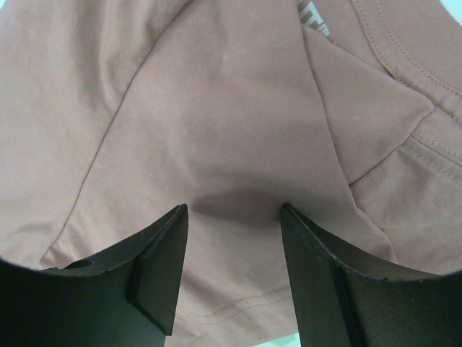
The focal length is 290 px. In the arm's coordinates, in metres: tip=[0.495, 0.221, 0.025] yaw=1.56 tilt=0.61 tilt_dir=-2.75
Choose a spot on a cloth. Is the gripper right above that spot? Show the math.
Cloth: at (231, 123)
Where the gripper would land: (237, 207)
Offset right in the image ≈ -0.001 m
Offset up in the image ≈ 0.046 m
Image right, in the arm's axes = (cos(yaw), sin(yaw)) = (cos(1.56), sin(1.56)) = (0.011, 1.000)
Image up, in the arm's axes = (-sin(yaw), cos(yaw)) = (-1.000, 0.011)
Move = offset right * image right + offset up * image up = -0.001 * (0.011, 1.000) + 0.046 * (-1.000, 0.011) = (-0.046, 0.000) m
Goal = tip + move = (0.495, 0.221) + (-0.046, 0.000) = (0.449, 0.221) m
Distance to move = sqrt((-0.046)^2 + 0.000^2) = 0.046 m
Lined up (within 0.02 m)? 0.046 >= 0.02, so no
